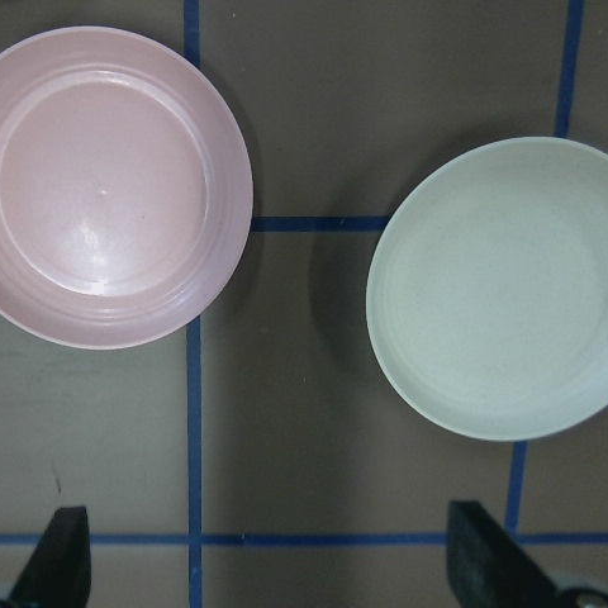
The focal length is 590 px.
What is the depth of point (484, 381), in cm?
41.8
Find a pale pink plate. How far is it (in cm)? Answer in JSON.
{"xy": [95, 174], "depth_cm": 39.2}
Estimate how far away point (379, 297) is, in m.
0.40
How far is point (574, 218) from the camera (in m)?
0.39
